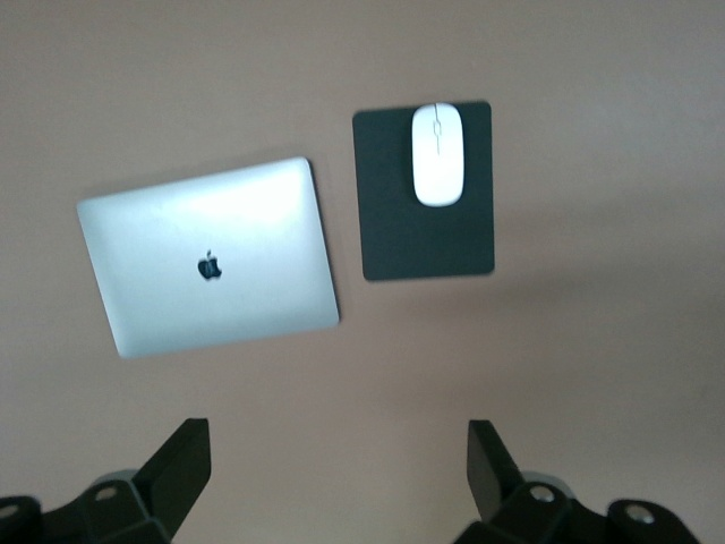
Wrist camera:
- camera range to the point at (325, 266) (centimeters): 55.0
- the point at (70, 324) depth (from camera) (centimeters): 59.4
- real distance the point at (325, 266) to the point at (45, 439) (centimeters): 48.7
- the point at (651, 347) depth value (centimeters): 55.8
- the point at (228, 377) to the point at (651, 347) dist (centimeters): 55.7
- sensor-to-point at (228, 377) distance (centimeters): 59.6
